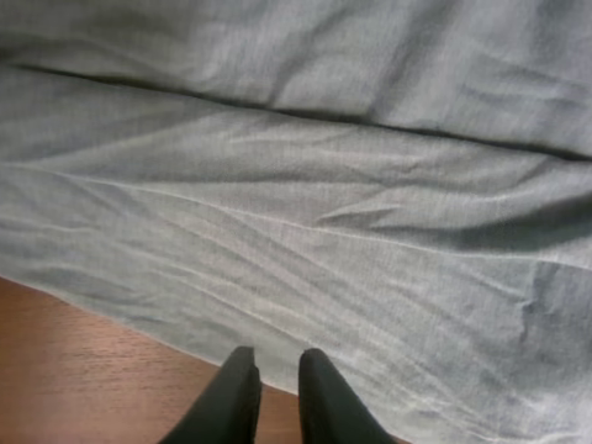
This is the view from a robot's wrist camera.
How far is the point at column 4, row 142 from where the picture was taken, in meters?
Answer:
Roughly 0.193 m from the viewpoint.
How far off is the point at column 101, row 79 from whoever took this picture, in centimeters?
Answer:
17.4 cm, roughly.
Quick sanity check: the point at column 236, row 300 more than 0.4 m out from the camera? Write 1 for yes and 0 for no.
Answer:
0
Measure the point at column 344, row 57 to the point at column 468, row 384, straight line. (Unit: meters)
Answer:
0.170 m
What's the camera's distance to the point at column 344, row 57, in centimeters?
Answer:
15.5 cm, roughly.
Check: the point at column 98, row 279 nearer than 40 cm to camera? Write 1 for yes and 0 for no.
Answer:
1
